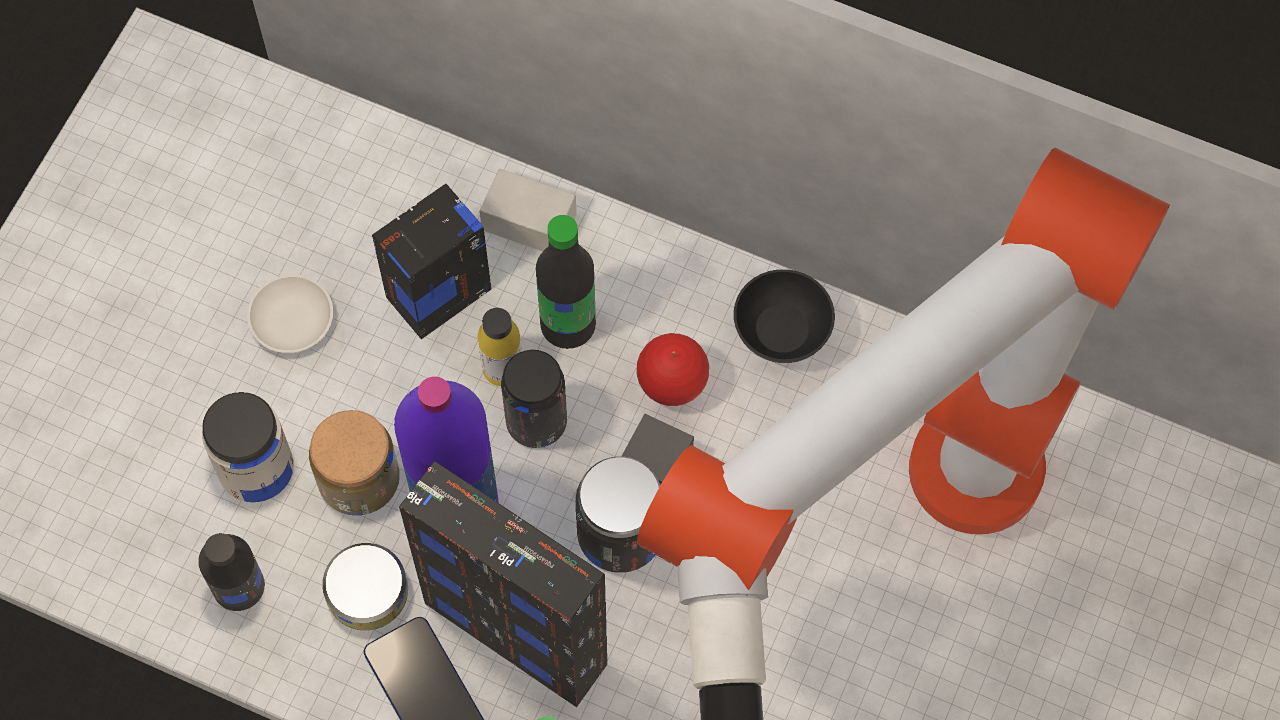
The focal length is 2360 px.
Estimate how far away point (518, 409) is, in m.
2.40
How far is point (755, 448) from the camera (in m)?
2.16
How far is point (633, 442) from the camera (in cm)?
245.0
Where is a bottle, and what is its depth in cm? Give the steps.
Position in the image: (231, 572)
Opposite edges: (207, 583), (255, 559)
Span in pixels = √((255 − 207)² + (583 − 559)²) = 54 px
Actual span ≈ 5.3 cm
Distance = focal length × actual span / span in pixels = 2360 × 5.3 / 54 = 231.6 cm
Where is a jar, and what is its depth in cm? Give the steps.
Position in the image: (354, 462)
Opposite edges: (341, 412), (366, 513)
Span in pixels = √((366 − 341)² + (513 − 412)²) = 104 px
Actual span ≈ 11.1 cm
Distance = focal length × actual span / span in pixels = 2360 × 11.1 / 104 = 251.9 cm
